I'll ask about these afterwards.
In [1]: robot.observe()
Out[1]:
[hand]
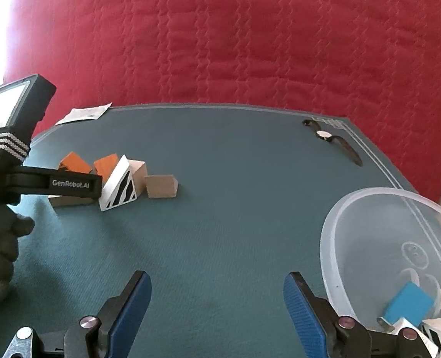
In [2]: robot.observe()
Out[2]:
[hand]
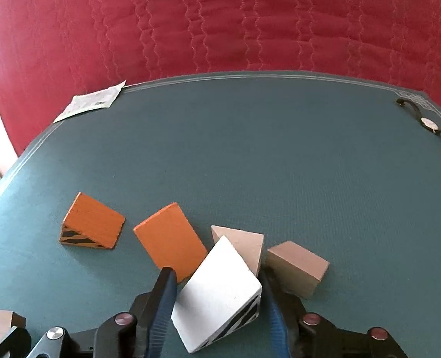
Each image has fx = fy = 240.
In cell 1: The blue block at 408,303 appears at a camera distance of 11.2 cm.
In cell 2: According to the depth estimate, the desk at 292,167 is 19.4 cm from the camera.
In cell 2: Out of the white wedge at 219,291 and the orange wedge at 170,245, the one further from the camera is the orange wedge.
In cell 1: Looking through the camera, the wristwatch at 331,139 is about 39.8 cm away.
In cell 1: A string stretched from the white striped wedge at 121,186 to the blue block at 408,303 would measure 27.1 cm.
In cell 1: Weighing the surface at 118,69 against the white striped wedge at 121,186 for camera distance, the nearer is the white striped wedge at 121,186.
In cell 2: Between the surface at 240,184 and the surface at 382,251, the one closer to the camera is the surface at 382,251.
